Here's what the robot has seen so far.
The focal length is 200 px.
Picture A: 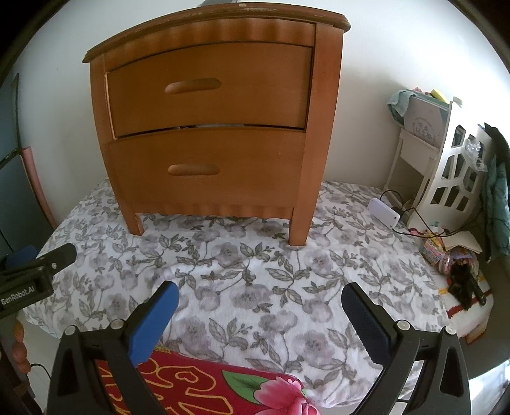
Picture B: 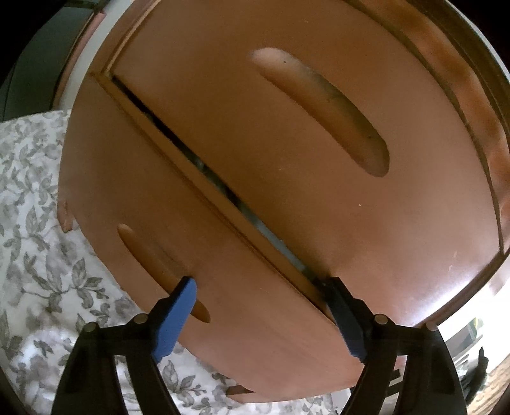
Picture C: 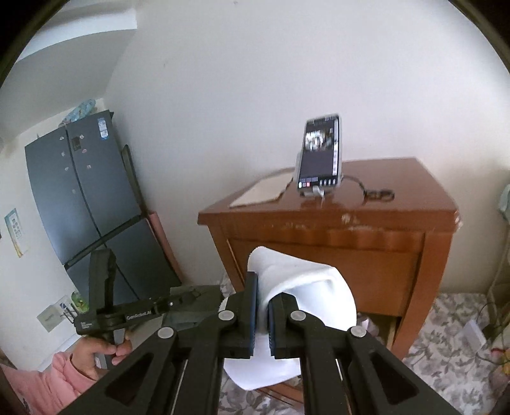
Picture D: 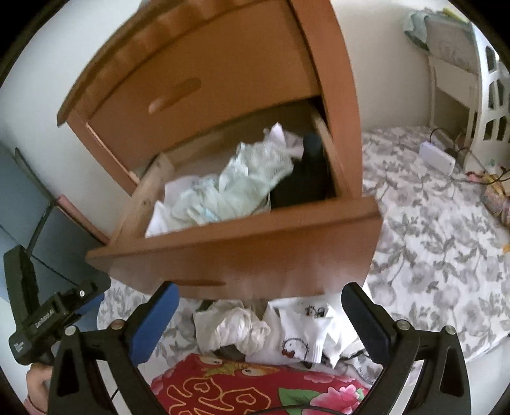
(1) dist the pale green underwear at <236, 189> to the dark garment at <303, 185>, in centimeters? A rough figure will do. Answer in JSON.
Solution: {"result_cm": 8}
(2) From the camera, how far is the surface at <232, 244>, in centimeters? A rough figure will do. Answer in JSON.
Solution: {"result_cm": 13}
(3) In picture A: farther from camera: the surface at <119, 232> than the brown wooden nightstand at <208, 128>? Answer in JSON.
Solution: {"result": true}
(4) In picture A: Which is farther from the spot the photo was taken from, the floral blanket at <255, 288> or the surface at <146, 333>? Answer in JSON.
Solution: {"result": "floral blanket at <255, 288>"}
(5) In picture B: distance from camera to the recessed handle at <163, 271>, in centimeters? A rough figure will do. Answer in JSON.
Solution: {"result_cm": 13}
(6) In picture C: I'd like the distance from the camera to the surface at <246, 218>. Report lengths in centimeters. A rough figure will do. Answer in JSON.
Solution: {"result_cm": 34}
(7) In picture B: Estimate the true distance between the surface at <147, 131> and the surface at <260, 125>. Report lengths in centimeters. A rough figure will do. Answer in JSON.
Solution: {"result_cm": 7}
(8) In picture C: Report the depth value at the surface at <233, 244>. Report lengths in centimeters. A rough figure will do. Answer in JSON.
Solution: {"result_cm": 43}
